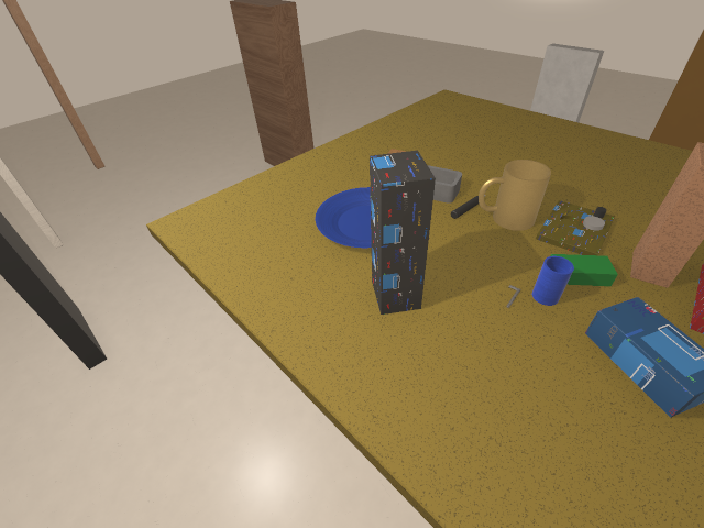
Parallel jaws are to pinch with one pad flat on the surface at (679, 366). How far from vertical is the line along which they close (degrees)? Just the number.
0
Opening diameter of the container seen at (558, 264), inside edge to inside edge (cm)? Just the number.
3.2
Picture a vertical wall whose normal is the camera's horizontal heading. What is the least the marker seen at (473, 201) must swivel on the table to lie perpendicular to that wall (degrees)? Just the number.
52
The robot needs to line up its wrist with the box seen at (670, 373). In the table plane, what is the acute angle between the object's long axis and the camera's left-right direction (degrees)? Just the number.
71
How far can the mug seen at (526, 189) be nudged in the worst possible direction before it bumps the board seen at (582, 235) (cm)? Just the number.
1.6
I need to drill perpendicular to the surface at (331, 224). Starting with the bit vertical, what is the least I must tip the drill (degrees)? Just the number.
23
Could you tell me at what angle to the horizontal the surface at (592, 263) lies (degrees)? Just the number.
0
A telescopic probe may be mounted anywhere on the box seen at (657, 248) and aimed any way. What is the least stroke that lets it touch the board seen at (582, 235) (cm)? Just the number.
4.5
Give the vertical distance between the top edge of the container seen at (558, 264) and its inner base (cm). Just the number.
5.9
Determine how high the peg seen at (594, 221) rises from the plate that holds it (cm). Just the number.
0.8
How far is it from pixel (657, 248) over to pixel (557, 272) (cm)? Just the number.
16.2
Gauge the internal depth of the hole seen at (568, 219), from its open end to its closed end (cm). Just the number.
0.7
